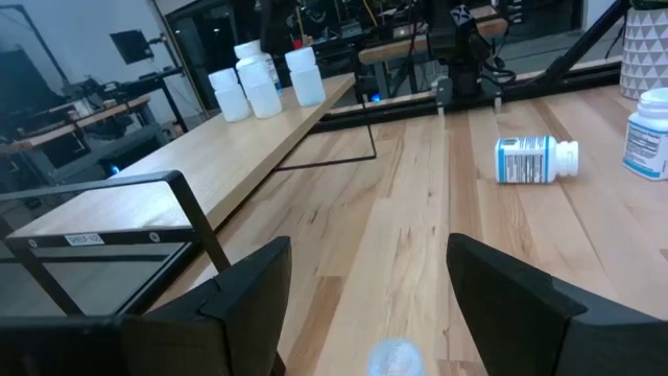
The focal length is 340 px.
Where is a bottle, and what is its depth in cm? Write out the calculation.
Position in the image: (532, 158)
Edges: (536, 137), (536, 183)
Apparent size = 183 - 137 = 46 px
Actual size: about 5.3 cm
Depth = focal length * actual size / apparent size = 340 * 5.3 / 46 = 39.2 cm
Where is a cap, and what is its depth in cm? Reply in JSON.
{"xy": [300, 57], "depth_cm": 37.2}
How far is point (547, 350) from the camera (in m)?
0.062
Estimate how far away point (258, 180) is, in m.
0.263
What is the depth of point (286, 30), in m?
0.464
